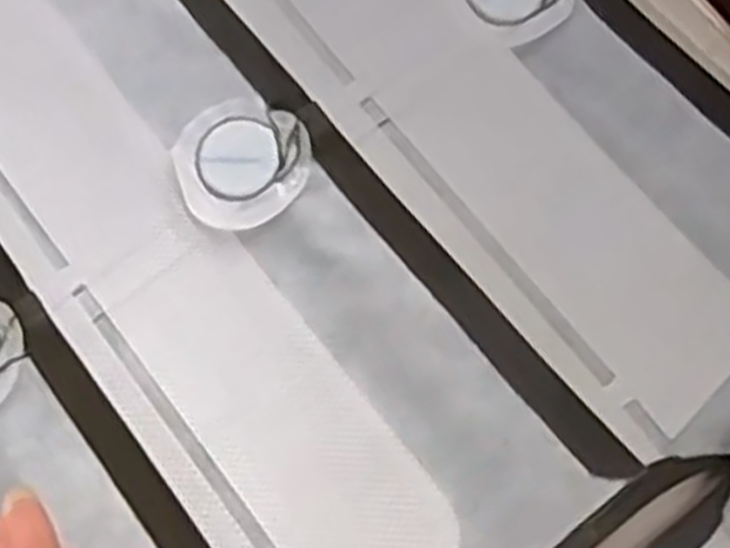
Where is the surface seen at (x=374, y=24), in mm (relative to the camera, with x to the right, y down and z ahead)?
(3, -68, 263)

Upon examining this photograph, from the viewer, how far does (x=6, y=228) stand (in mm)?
247

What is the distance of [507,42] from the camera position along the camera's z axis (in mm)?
260

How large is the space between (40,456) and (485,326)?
108 millimetres

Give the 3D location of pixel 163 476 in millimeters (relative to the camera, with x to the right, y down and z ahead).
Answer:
(-47, 46, 232)

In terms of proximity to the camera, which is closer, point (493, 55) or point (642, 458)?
point (642, 458)

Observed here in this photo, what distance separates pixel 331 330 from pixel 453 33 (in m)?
0.087

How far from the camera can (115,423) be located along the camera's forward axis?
23.5cm

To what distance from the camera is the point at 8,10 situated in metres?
0.261

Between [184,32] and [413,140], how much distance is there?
0.068 m

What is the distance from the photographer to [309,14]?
26.4 cm

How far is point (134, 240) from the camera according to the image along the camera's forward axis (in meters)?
0.247

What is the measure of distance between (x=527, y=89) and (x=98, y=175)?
114 mm

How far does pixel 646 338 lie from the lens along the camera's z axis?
0.241m

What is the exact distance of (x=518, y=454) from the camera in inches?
9.15

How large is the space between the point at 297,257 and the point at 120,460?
63mm

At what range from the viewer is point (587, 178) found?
0.252 meters

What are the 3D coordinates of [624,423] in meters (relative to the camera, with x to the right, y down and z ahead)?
(0.059, 0.033, 0.235)

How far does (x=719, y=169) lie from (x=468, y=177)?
0.062 metres
